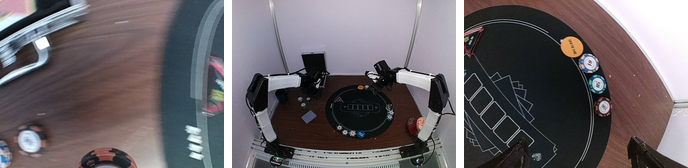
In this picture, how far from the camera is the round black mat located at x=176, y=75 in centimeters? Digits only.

16.7

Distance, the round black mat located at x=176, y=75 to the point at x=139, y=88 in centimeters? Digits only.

4.5

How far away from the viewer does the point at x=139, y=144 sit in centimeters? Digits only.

16.1

